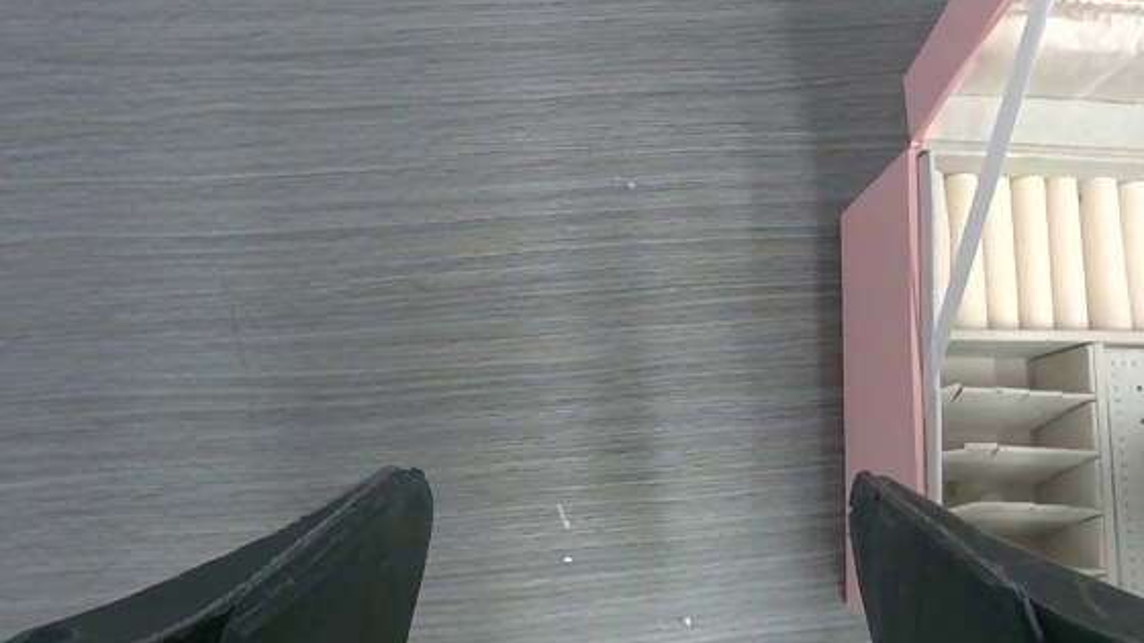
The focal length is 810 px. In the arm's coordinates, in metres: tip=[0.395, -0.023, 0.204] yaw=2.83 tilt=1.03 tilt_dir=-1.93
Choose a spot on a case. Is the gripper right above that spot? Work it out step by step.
Case: pixel (883, 386)
Where the gripper would land: (604, 500)
Offset right in the image ≈ 0.100 m
Offset up in the image ≈ 0.041 m
Image right, in the arm's axes = (cos(yaw), sin(yaw)) = (cos(2.83), sin(2.83)) = (-0.952, 0.307)
Image up, in the arm's axes = (-sin(yaw), cos(yaw)) = (-0.307, -0.952)
Move = offset right × image right + offset up × image up = 0.100 × (-0.952, 0.307) + 0.041 × (-0.307, -0.952) = (-0.108, -0.008) m
Goal = tip + move = (0.395, -0.023) + (-0.108, -0.008) = (0.287, -0.031) m
Distance to move = √((-0.108)² + (-0.008)²) = 0.108 m
Lined up (within 0.02 m)? 0.108 ≥ 0.02, so no
